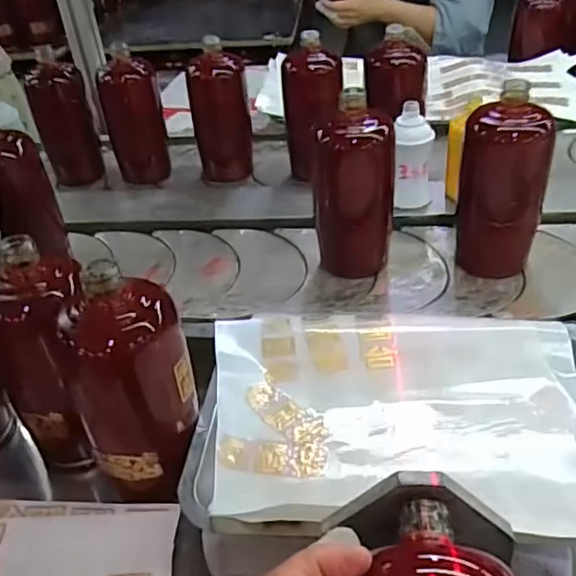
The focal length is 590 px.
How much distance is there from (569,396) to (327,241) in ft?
0.925

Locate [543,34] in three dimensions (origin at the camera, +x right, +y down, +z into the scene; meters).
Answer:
(0.472, -0.469, 1.095)

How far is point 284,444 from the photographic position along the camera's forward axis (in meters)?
0.422

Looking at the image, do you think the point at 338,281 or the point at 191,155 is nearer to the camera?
the point at 338,281

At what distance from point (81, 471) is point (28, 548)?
9.0 cm

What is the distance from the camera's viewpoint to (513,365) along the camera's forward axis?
47.3 cm

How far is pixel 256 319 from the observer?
527 millimetres

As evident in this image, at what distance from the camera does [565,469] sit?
1.266ft

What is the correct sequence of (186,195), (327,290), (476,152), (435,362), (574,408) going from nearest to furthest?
1. (574,408)
2. (435,362)
3. (476,152)
4. (327,290)
5. (186,195)

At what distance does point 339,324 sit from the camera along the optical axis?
20.39 inches

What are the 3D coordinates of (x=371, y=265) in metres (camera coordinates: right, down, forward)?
(0.090, -0.024, 0.635)

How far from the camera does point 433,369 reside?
0.481 meters

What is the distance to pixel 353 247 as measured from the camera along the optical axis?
0.617 meters

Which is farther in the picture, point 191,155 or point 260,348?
point 191,155

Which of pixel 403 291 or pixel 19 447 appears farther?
pixel 403 291

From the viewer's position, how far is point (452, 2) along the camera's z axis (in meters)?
1.317

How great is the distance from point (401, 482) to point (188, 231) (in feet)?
1.647

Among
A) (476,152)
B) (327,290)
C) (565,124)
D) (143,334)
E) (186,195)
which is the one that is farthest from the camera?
(565,124)

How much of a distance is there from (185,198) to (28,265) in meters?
0.416

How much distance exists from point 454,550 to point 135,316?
0.230 metres

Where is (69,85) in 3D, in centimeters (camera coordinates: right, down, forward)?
(-30.8, -28.6, 83.4)

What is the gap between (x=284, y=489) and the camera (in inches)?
15.27

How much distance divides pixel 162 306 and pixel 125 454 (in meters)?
0.106
